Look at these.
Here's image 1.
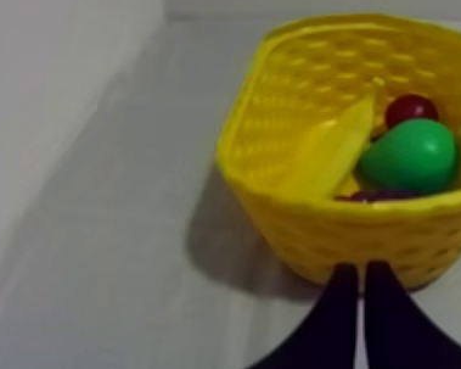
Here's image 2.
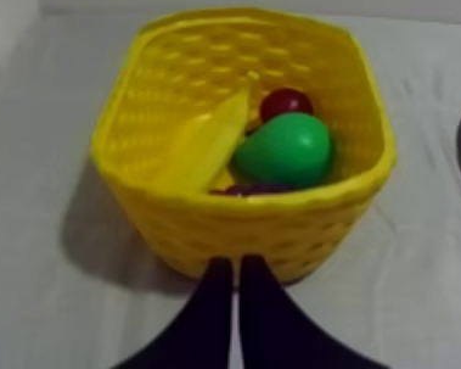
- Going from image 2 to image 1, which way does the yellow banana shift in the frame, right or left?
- Right.
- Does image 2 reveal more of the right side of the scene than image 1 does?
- Yes.
